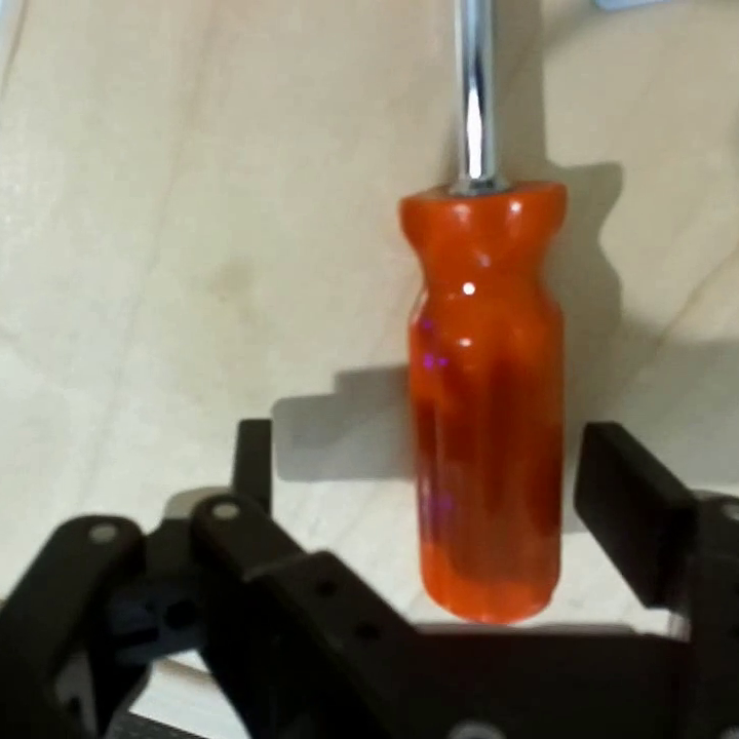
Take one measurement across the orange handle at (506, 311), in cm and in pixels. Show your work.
True size ≈ 2.6 cm
Opposite edges: (414, 311), (560, 312)
Size in pixels = √((560 − 414)² + (312 − 311)²) = 146 px
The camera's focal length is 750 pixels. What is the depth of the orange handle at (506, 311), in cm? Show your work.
Depth = focal length × true size ÷ size in pixels = 750 × 2.6 ÷ 146 = 13.4 cm
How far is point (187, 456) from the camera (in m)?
0.17
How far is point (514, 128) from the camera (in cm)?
14.5
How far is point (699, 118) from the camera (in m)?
0.14
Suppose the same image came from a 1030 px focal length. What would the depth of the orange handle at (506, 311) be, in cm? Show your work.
Depth = focal length × true size ÷ size in pixels = 1030 × 2.6 ÷ 146 = 18.3 cm
